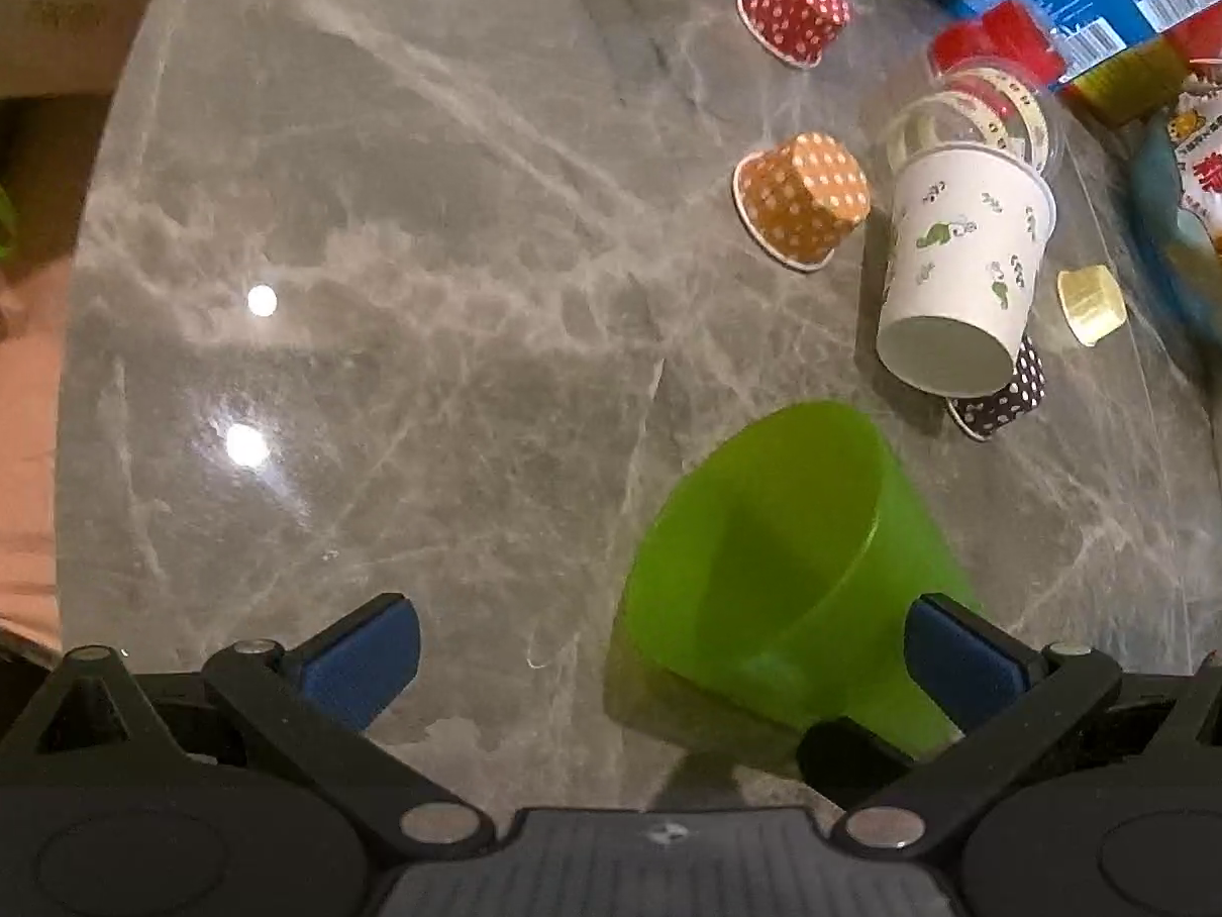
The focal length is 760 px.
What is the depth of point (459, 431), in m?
0.178
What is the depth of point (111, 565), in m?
0.124
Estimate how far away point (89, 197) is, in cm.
13.7
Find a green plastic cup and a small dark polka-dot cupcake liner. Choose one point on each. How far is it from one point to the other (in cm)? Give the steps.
Green plastic cup: pixel (724, 576), depth ≈ 16.9 cm
Small dark polka-dot cupcake liner: pixel (983, 416), depth ≈ 29.0 cm
Difference across the image ≈ 12.4 cm
Depth difference = 29.0 - 16.9 = 12.1 cm
Straight-line distance = √(difference across the image² + depth difference²) = √(12.4² + 12.1²) = 17.3 cm
